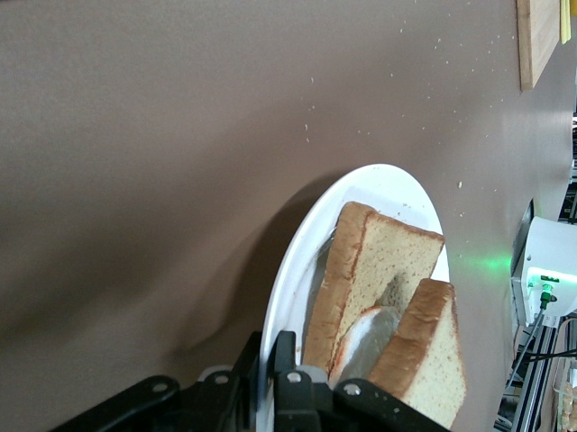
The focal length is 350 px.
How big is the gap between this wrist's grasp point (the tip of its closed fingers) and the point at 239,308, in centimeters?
2.5

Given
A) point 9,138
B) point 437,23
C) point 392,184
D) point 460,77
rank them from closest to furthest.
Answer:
point 9,138, point 392,184, point 437,23, point 460,77

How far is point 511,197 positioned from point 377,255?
487mm

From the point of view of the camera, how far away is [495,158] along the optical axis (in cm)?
48.2

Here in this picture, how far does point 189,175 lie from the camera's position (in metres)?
0.15

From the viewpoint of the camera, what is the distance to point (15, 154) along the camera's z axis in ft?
0.34

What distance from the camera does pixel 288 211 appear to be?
0.627 feet

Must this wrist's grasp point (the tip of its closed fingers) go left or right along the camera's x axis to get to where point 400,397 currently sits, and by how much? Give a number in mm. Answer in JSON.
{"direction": "right", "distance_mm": 63}

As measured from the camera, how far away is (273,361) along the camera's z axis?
142 mm

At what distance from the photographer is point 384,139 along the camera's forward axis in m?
0.26

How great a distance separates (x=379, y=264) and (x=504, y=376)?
608 mm

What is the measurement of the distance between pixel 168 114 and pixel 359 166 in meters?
0.14

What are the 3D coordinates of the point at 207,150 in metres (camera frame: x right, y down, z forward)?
(-0.037, -0.030, 0.153)

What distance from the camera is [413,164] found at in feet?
0.98

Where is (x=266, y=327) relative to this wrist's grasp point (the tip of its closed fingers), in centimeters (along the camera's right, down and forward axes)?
(0.0, -1.9, -2.3)

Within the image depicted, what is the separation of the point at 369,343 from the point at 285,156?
0.367 feet

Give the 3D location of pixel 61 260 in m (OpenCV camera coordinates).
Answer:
(-0.076, 0.014, 0.115)

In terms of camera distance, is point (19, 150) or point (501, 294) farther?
point (501, 294)

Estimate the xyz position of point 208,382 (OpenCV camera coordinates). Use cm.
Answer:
(-2.8, 5.5, 11.8)

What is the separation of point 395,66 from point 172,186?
206mm

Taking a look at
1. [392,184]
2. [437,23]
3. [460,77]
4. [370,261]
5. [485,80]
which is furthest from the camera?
[485,80]

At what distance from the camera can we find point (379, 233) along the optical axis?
0.19 meters

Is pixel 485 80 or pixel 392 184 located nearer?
pixel 392 184

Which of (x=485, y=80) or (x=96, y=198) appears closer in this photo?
(x=96, y=198)

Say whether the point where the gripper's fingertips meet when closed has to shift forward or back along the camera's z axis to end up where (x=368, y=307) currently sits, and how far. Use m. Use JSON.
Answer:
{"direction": "forward", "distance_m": 0.032}

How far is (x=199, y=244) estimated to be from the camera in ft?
0.50

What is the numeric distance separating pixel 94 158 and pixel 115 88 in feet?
0.09
